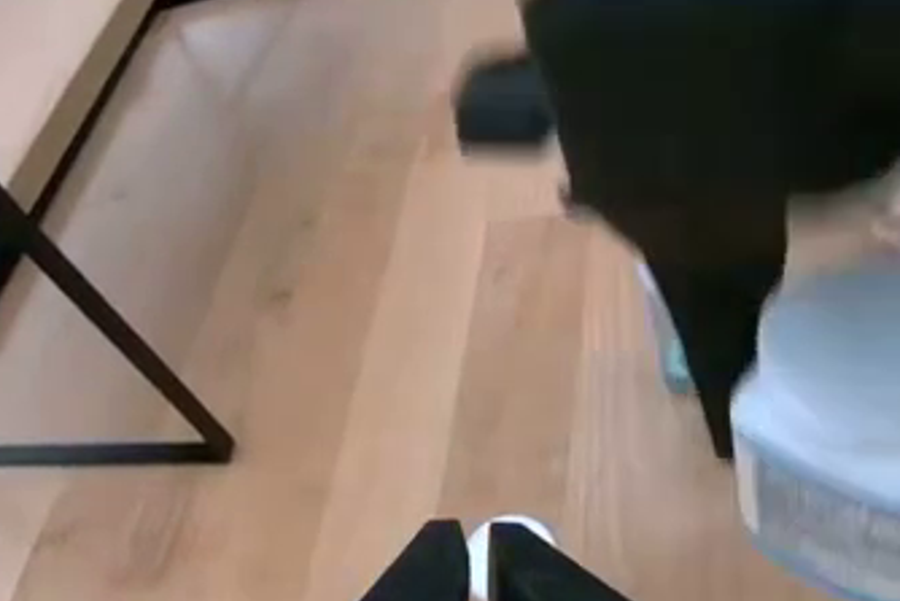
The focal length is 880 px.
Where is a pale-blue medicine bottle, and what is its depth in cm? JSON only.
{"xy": [850, 446], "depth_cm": 17.0}
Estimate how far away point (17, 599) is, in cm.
37.2
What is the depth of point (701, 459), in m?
0.30
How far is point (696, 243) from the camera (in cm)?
18.4
